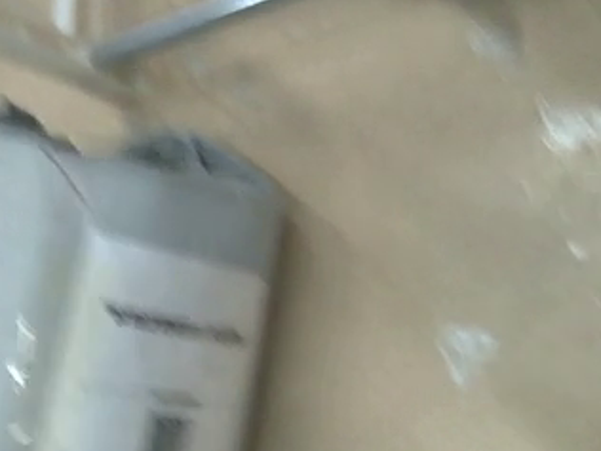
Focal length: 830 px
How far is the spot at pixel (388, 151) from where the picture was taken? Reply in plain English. Along the camera's viewing axis, the spot at pixel (388, 151) is 262 mm out.
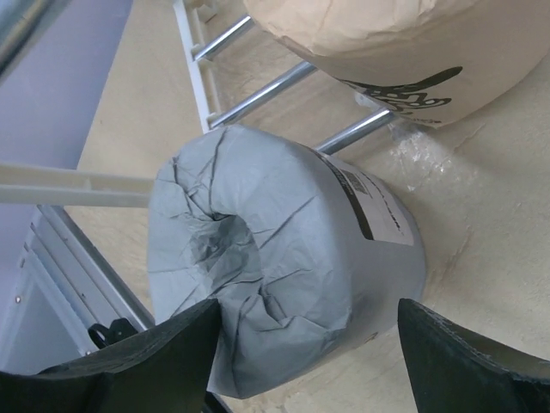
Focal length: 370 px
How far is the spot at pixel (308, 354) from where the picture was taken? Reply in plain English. Along the camera's viewing axis, the spot at pixel (308, 354) is 120 mm out.
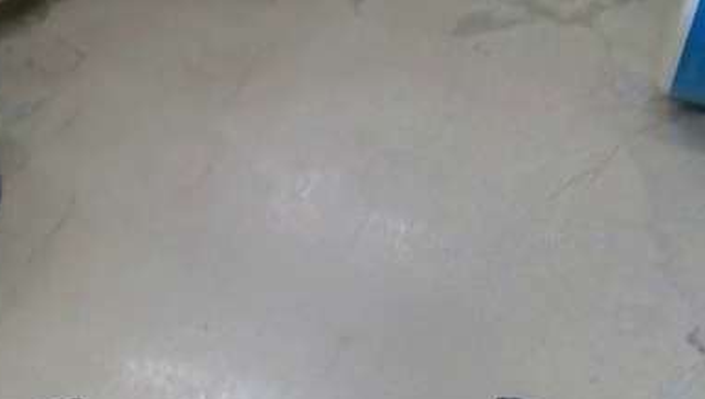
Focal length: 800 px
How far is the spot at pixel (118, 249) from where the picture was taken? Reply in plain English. Along the camera's viewing axis, the spot at pixel (118, 249) is 371 mm out.
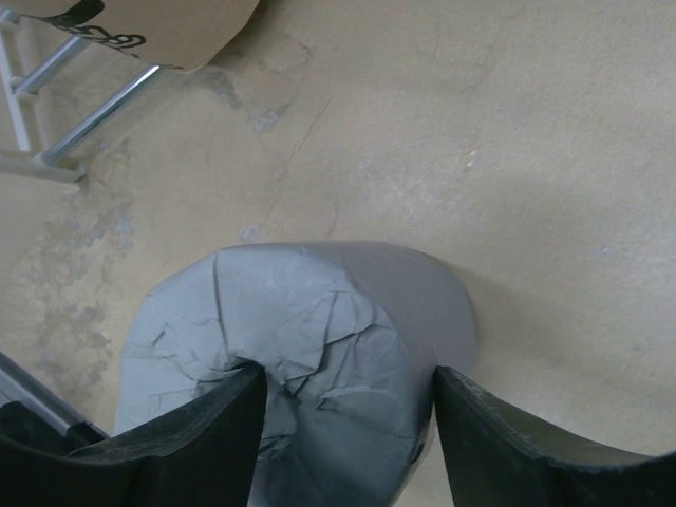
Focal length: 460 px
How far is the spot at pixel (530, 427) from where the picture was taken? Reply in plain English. Along the camera's viewing axis, the spot at pixel (530, 427) is 86 mm out.
